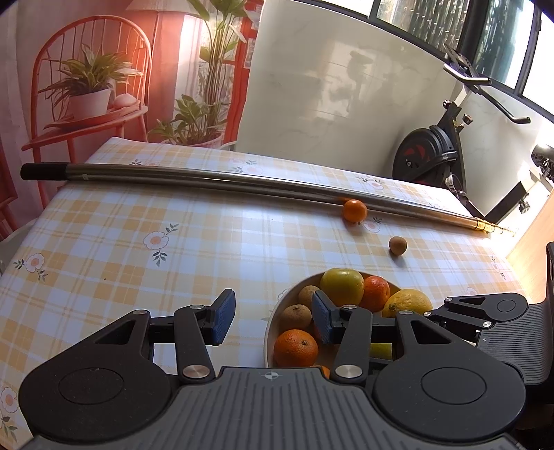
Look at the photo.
> I need the actual distance from the point at column 139, row 246 to the point at column 105, row 315, not the on-screen one.
0.098m
> I need the actual distance from the point at column 146, row 92 to the point at column 437, row 207, not the on-screen one.
0.958m
> I need the actual distance from the point at column 378, row 31 to the point at column 343, row 253, not the on-screen one.
1.426m
> Is the point at column 308, row 59 nearer than 0.6m to the camera or not?
no
> how far behind the point at column 139, row 246, depth-wise, is the point at column 146, row 92?
0.445m
> What's the distance from my viewpoint to the point at column 378, row 31?
1.018m
> Which is the closer of the two, the point at column 437, row 207 or the point at column 343, row 253?
the point at column 343, row 253
